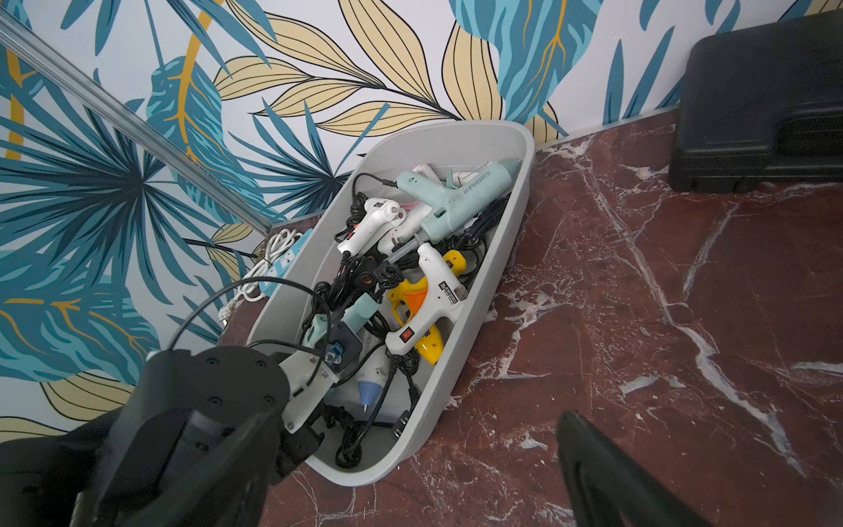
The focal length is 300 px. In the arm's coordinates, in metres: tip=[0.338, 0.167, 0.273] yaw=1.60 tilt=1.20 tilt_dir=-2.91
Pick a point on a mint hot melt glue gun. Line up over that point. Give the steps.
Mint hot melt glue gun: pixel (455, 203)
Spot straight below the gripper: (545, 490)
Error right in the picture ≈ -0.028 m
Error up in the picture ≈ 0.295 m
Picture right, in the arm's axes = (cos(yaw), sin(yaw)) = (cos(1.60), sin(1.60)) = (-0.029, 1.000)
Picture up, in the arm's axes = (-sin(yaw), cos(yaw)) = (-1.000, -0.029)
Move = error right * picture right + error up * picture up = -0.028 * (-0.029, 1.000) + 0.295 * (-1.000, -0.029) = (-0.294, -0.037) m
New position = tip + move = (0.338, 0.167) + (-0.294, -0.037) = (0.044, 0.130) m
Distance to move = sqrt((-0.294)^2 + (-0.037)^2) = 0.296 m
Already lined up (within 0.02 m)? 0.296 >= 0.02, so no
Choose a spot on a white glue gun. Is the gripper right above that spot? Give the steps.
White glue gun: pixel (384, 213)
Spot straight below the gripper: (545, 490)
Error right in the picture ≈ -0.139 m
Error up in the picture ≈ 0.323 m
Picture right, in the arm's axes = (cos(yaw), sin(yaw)) = (cos(1.60), sin(1.60)) = (-0.029, 1.000)
Picture up, in the arm's axes = (-sin(yaw), cos(yaw)) = (-1.000, -0.029)
Move = error right * picture right + error up * picture up = -0.139 * (-0.029, 1.000) + 0.323 * (-1.000, -0.029) = (-0.319, -0.148) m
New position = tip + move = (0.338, 0.167) + (-0.319, -0.148) = (0.019, 0.019) m
Distance to move = sqrt((-0.319)^2 + (-0.148)^2) = 0.352 m
Lined up (within 0.02 m)? 0.352 >= 0.02, so no
